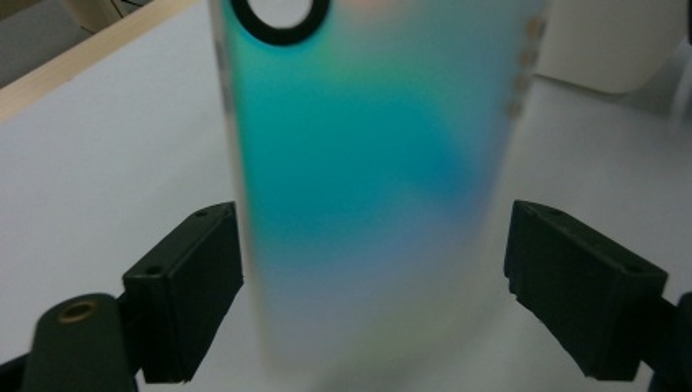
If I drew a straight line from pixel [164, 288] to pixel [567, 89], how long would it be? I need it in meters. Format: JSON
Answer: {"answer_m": 0.274}
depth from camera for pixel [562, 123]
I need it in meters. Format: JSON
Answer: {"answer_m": 0.227}
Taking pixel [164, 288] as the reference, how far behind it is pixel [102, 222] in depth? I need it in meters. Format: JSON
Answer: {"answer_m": 0.155}
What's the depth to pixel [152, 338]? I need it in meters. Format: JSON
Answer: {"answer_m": 0.064}
